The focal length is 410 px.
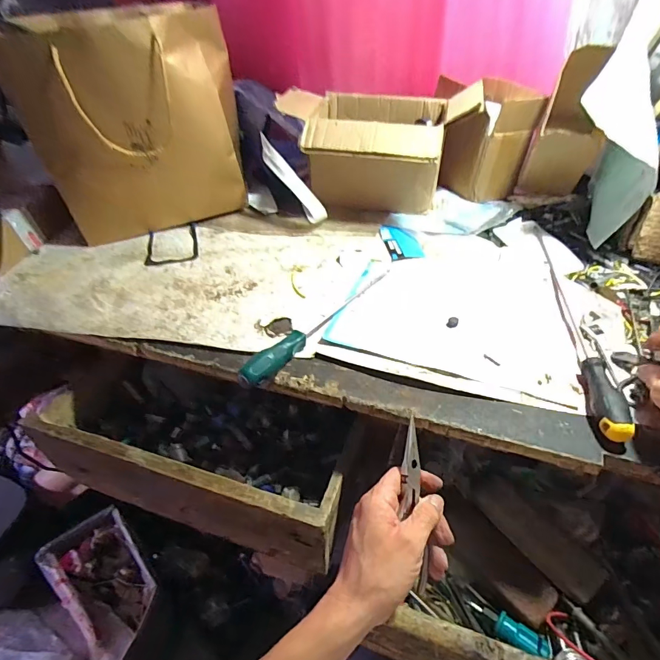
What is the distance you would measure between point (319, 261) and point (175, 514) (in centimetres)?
40.6

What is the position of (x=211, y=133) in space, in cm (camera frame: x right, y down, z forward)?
(-17.8, -29.0, 63.9)

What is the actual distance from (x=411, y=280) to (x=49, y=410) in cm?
50.1

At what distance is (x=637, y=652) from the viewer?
391mm

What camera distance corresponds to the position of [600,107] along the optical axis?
0.53 metres

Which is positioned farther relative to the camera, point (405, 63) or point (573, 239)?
point (405, 63)

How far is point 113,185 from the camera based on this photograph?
64.9 centimetres

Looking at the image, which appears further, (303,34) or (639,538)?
(303,34)

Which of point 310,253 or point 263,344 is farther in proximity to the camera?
point 310,253

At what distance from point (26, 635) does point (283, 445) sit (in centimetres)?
117.2

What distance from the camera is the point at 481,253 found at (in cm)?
62.6

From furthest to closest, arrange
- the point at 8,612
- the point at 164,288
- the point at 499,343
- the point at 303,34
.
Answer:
1. the point at 8,612
2. the point at 303,34
3. the point at 164,288
4. the point at 499,343

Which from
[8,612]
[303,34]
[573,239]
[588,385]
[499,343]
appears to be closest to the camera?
[588,385]

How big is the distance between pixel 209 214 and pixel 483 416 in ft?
1.79

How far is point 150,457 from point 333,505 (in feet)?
0.70

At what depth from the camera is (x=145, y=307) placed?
0.54 meters

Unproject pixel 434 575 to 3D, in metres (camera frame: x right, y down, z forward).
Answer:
(0.094, 0.223, 0.353)

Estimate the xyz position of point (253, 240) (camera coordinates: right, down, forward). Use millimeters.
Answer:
(-125, -143, 680)

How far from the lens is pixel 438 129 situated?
0.63 meters

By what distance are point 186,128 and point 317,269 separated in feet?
0.89

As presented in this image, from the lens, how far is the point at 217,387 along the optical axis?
22.00 inches

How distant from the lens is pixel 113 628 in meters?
0.77

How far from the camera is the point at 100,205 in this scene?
65.9 cm
